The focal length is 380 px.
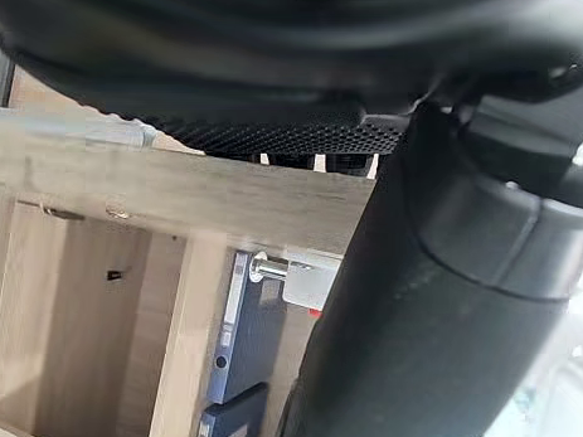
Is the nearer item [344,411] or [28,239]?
[344,411]

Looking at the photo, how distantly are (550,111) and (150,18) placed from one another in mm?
52

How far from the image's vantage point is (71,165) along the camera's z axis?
0.13m

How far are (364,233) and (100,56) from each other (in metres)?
0.05

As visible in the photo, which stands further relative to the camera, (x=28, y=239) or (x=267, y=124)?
(x=28, y=239)

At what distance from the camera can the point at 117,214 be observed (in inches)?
4.77

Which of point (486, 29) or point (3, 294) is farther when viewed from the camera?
point (3, 294)

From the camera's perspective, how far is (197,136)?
0.09 meters

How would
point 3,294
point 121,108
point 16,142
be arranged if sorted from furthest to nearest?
1. point 3,294
2. point 16,142
3. point 121,108

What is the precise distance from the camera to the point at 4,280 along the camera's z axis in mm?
731

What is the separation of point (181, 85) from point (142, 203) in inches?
2.52

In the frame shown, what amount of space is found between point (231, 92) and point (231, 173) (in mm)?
52

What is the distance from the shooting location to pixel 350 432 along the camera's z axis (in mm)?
66

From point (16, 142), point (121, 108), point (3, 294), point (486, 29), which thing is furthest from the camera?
point (3, 294)

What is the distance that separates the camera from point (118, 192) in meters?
0.12

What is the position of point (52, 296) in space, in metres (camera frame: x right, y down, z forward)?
(-0.477, 0.157, 0.811)

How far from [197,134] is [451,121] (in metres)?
0.06

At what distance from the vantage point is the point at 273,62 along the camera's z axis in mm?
51

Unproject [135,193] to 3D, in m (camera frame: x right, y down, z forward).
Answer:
(-0.045, -0.007, 0.115)

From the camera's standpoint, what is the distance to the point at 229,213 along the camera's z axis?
10.5 centimetres

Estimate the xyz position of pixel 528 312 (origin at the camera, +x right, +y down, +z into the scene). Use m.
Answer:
(0.035, 0.014, 0.054)

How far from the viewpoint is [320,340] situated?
71 mm

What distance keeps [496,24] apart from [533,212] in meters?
0.02
